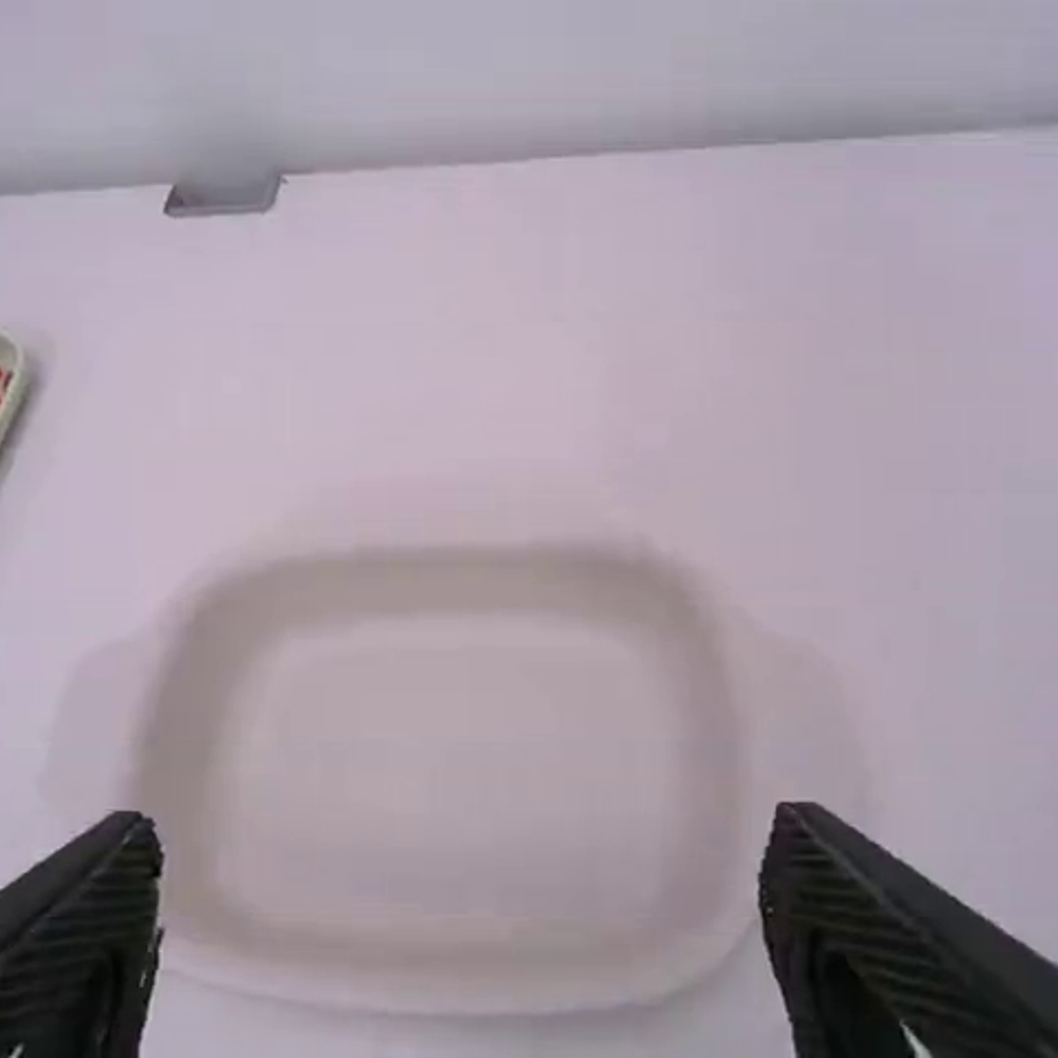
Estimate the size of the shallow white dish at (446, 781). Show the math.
Real size ≈ 18.5 cm
Opposite edges: (133, 784), (754, 775)
Size in pixels = √((754 − 133)² + (784 − 775)²) = 621 px
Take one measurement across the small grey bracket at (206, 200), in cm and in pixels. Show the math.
Real size ≈ 6.7 cm
Opposite edges: (163, 205), (279, 192)
Size in pixels = √((279 − 163)² + (205 − 192)²) = 117 px
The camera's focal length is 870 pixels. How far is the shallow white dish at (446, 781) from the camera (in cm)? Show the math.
Distance from the camera = focal length × real size ÷ size in pixels = 870 × 18.5 ÷ 621 = 25.9 cm
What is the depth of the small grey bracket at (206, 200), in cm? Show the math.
Distance from the camera = focal length × real size ÷ size in pixels = 870 × 6.7 ÷ 117 = 49.8 cm
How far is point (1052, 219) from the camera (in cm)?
39.3
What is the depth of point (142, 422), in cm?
39.6
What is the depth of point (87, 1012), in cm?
8.1
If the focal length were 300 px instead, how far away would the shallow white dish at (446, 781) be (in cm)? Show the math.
Distance from the camera = focal length × real size ÷ size in pixels = 300 × 18.5 ÷ 621 = 8.9 cm
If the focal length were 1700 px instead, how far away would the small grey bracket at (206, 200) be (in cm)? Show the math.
Distance from the camera = focal length × real size ÷ size in pixels = 1700 × 6.7 ÷ 117 = 97.4 cm
